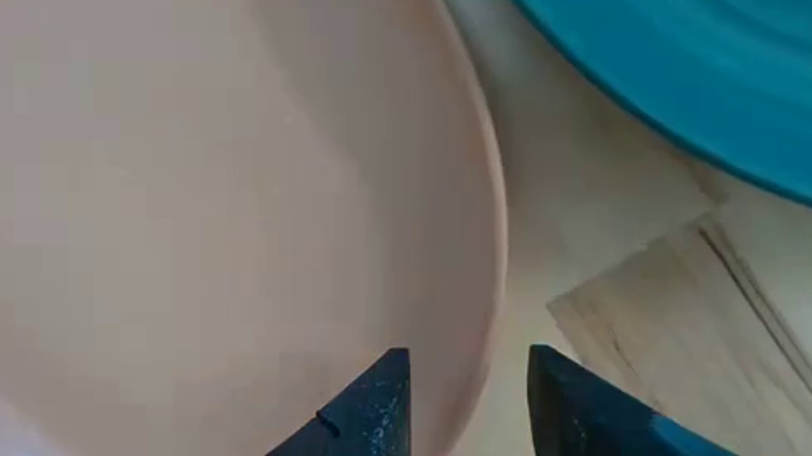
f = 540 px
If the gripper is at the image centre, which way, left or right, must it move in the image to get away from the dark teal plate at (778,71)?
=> Left
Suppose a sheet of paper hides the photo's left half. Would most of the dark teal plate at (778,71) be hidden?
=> No
